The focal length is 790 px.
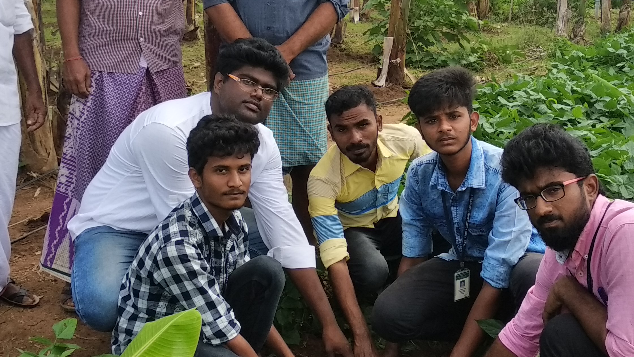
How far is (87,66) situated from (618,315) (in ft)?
7.94

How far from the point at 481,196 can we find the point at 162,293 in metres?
1.20

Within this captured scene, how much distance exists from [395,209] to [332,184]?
1.39 feet

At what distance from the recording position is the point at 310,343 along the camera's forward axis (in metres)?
3.31

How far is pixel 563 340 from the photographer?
221 centimetres

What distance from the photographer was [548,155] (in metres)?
2.03

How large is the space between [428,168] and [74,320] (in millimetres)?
1357

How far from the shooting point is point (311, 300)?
2882 millimetres

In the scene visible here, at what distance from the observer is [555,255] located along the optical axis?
2.30m

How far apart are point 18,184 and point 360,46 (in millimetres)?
7040

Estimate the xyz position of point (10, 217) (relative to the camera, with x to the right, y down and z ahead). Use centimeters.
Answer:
(-150, 19, 397)

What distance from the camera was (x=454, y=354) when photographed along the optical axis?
9.02 feet

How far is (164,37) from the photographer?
11.5ft

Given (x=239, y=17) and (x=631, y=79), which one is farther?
(x=631, y=79)

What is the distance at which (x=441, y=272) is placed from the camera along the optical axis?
10.1ft

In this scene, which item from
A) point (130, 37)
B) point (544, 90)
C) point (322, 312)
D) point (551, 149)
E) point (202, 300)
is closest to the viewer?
point (551, 149)

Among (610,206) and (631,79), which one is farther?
(631,79)

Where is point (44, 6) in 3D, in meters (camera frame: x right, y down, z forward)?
(-4.90, -3.11, 14.30)

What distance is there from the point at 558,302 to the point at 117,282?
1.42 meters

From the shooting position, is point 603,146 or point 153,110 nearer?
point 153,110

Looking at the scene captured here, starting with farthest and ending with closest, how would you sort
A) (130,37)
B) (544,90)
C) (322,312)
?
(544,90) > (130,37) > (322,312)

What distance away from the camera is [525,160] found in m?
2.06

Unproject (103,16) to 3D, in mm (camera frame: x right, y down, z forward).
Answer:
(-912, -694, 3396)
